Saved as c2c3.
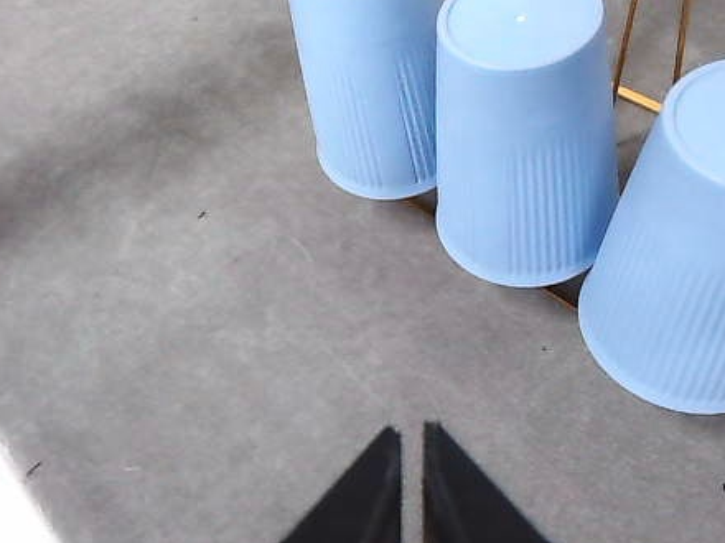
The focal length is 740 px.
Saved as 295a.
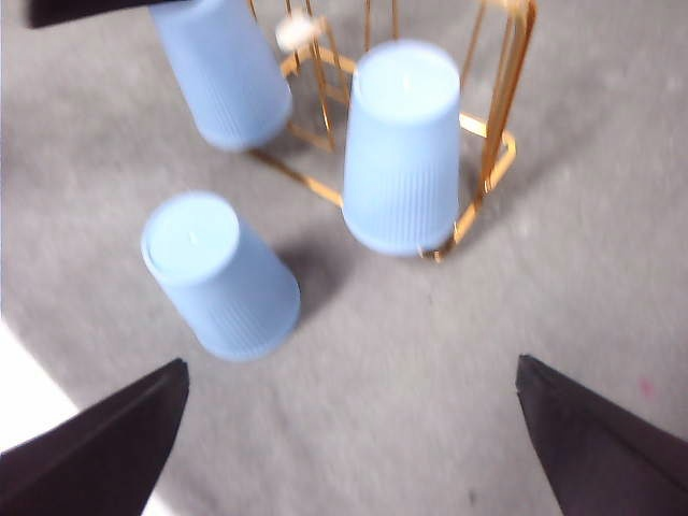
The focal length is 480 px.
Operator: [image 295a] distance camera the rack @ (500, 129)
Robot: The camera is 12.2 inches from the rack @ (500, 129).
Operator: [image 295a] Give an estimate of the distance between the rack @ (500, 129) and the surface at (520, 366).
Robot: Straight line: 8.8 inches.
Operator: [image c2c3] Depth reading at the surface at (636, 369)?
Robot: It's roughly 9.7 inches from the lens.
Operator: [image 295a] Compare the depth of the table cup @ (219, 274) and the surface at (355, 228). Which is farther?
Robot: My answer is the surface at (355, 228).
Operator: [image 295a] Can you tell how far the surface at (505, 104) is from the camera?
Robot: Roughly 11.5 inches from the viewpoint.
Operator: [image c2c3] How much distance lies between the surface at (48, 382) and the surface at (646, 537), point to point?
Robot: Just about 11.7 inches.
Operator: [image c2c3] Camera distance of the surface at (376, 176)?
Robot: Depth: 13.7 inches.
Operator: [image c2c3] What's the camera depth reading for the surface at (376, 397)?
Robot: Close to 13.7 inches.
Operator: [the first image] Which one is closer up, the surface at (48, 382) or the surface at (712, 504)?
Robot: It looks like the surface at (712, 504) is nearer.
